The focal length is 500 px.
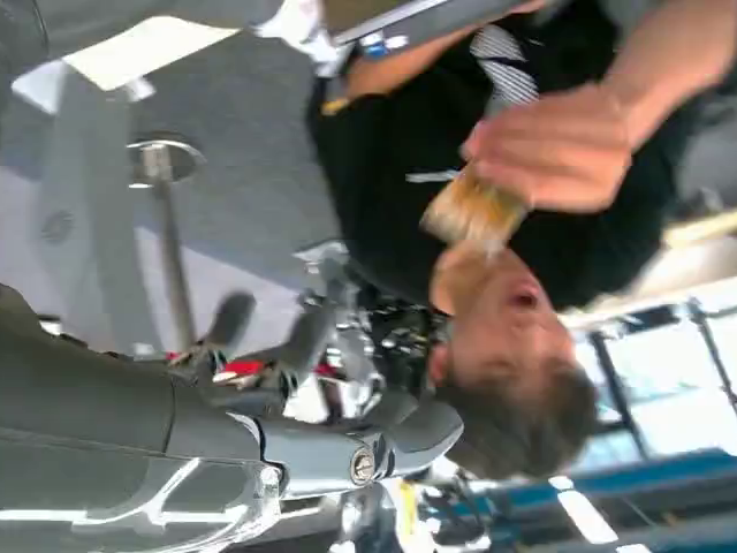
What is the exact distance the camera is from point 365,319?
1.85m

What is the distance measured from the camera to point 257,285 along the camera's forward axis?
3679 millimetres

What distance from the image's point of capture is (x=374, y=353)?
5.928 ft

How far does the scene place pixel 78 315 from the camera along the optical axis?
3.730 ft

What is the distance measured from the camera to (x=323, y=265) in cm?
351.0

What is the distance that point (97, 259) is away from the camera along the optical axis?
1.14 m

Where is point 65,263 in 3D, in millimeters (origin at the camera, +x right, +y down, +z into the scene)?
(-748, -33, 1165)

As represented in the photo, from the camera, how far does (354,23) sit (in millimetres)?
175

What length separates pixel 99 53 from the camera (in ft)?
1.44

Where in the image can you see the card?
(473,210)
